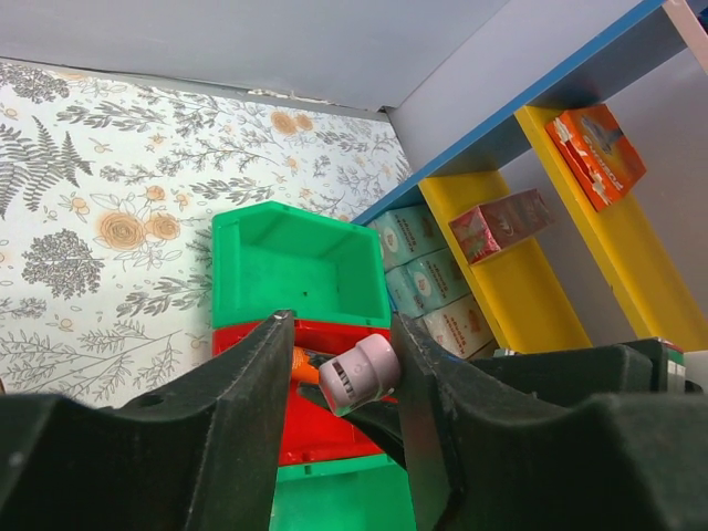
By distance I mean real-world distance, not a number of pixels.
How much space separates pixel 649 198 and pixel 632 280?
0.697 feet

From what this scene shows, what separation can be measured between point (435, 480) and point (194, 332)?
0.374m

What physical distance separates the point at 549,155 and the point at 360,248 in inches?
8.71

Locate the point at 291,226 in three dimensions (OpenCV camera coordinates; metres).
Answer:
(-0.057, -0.046, 0.461)

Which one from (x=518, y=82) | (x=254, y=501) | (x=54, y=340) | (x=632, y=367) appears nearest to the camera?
(x=254, y=501)

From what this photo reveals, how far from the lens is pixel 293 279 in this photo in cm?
50.5

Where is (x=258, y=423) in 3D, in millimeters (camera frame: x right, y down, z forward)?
(-18, 32, 90)

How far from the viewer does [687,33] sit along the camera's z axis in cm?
33.1

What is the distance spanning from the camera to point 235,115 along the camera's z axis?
55.6cm

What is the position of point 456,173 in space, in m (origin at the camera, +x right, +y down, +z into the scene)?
(0.139, -0.121, 0.543)

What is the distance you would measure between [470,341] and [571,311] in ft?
0.481

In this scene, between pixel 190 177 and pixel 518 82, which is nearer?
pixel 190 177

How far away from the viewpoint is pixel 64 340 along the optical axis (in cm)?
34.3

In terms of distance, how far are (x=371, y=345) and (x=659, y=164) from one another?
59.1 centimetres

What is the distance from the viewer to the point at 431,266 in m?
0.568

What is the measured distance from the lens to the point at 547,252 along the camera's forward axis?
0.632m

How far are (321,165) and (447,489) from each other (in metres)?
0.587

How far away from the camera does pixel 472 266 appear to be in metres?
0.489

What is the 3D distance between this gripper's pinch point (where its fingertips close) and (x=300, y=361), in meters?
0.278

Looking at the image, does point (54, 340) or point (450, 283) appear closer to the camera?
point (54, 340)

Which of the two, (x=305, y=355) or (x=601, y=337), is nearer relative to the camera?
(x=305, y=355)

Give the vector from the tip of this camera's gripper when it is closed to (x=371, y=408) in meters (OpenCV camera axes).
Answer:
(0.011, 0.034, 0.014)

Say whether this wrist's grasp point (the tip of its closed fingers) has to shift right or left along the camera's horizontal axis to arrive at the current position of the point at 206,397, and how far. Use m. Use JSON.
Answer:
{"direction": "left", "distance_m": 0.023}

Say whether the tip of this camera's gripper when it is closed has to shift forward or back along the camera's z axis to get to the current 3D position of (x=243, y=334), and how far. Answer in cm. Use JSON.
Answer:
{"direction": "forward", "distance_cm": 23.5}

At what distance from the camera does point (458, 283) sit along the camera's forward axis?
586 mm

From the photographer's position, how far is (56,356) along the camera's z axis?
33.6 centimetres

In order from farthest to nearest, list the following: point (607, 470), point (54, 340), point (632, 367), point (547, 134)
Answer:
1. point (547, 134)
2. point (54, 340)
3. point (632, 367)
4. point (607, 470)
